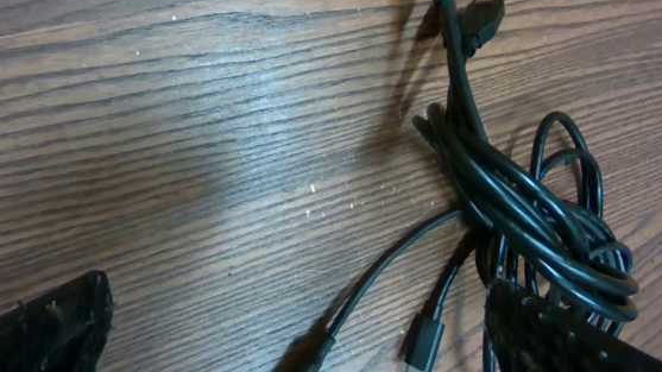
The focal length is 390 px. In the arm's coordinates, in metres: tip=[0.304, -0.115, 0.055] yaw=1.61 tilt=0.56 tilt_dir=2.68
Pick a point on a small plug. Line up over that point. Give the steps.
Small plug: at (483, 14)
Going straight down, the gripper lands at: (257, 244)
Gap right in the picture ~ 0.097 m
Gap up in the picture ~ 0.101 m
Picture right, in the arm's axes = (cos(yaw), sin(yaw)) = (cos(1.61), sin(1.61)) = (-0.039, 0.999)
Picture up, in the arm's axes = (-sin(yaw), cos(yaw)) = (-0.999, -0.039)
Move = gap right * picture right + gap up * picture up = 0.097 * (-0.039, 0.999) + 0.101 * (-0.999, -0.039) = (-0.105, 0.093) m
Goal = tip + move = (0.304, -0.115) + (-0.105, 0.093) = (0.199, -0.022) m
Length of the move = sqrt((-0.105)**2 + 0.093**2) = 0.140 m
Already lined up (within 0.02 m)? 0.140 >= 0.02, so no
